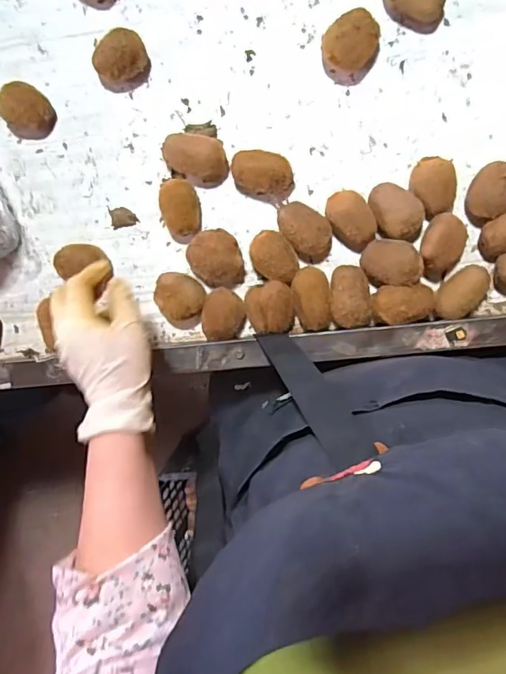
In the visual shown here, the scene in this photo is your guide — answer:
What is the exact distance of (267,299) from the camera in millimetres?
497

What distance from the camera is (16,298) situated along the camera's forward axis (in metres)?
0.561

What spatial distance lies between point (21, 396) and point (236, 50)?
1203 millimetres

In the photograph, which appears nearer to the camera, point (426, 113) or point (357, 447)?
point (357, 447)

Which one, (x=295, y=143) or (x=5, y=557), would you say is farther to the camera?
(x=5, y=557)

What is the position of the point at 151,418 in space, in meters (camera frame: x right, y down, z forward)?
(-0.083, 0.067, 0.418)

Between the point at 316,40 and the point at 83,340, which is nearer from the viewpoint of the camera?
the point at 83,340

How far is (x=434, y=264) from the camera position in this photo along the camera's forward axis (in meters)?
0.478

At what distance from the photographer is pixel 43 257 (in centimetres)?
55.5

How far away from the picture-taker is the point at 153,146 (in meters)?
0.528

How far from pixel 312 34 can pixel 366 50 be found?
6.3 cm

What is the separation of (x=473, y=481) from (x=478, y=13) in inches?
19.26

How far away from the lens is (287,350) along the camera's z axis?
46.9cm

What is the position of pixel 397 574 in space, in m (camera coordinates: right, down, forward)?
(0.055, 0.090, 0.188)

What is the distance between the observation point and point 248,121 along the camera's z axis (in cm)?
51.5

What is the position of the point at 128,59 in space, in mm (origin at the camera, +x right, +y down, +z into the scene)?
(-124, -278, 494)

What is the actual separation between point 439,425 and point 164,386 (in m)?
0.964

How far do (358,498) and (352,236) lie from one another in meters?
0.309

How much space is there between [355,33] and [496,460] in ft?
1.372

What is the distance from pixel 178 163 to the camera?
1.646 ft

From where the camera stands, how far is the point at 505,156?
0.492 m

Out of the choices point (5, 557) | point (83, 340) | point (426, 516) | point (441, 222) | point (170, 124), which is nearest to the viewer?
point (426, 516)

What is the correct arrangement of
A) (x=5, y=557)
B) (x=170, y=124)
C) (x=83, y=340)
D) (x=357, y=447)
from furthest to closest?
(x=5, y=557), (x=170, y=124), (x=83, y=340), (x=357, y=447)
